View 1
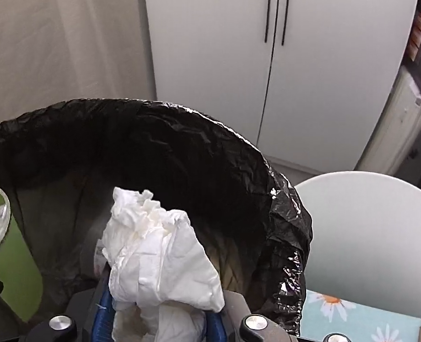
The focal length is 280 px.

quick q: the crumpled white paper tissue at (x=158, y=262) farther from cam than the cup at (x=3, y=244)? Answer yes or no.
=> No.
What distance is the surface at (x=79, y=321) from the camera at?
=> Roughly 7.1 cm.
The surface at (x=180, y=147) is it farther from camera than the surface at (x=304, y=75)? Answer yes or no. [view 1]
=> No.
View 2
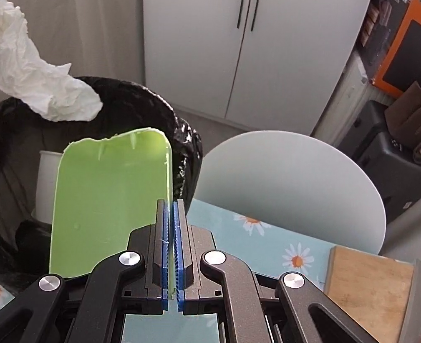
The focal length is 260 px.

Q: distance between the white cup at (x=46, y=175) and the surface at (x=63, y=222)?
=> Roughly 19.0 cm.
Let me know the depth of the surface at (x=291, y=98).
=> Roughly 123.0 cm.
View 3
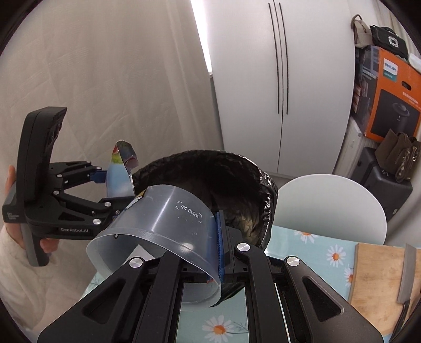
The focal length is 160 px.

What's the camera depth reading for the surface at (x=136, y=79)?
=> Roughly 52.8 cm.
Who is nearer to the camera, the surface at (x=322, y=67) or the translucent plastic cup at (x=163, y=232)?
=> The translucent plastic cup at (x=163, y=232).
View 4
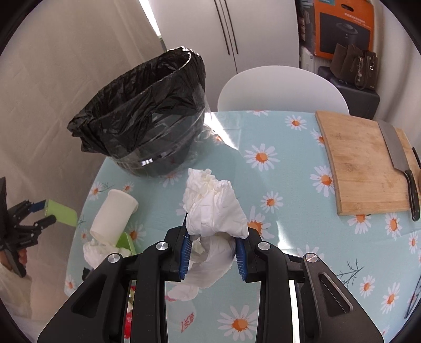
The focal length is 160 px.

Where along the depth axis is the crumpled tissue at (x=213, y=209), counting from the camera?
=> Roughly 8.4 cm.
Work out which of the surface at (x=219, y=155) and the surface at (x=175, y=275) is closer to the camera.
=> The surface at (x=175, y=275).
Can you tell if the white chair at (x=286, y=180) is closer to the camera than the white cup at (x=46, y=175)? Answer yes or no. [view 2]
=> No.
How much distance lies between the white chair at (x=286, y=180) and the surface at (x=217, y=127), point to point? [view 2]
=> Roughly 111.6 cm.
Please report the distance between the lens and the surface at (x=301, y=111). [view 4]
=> Roughly 37.0 cm.
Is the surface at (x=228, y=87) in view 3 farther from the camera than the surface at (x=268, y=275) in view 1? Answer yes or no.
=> Yes.
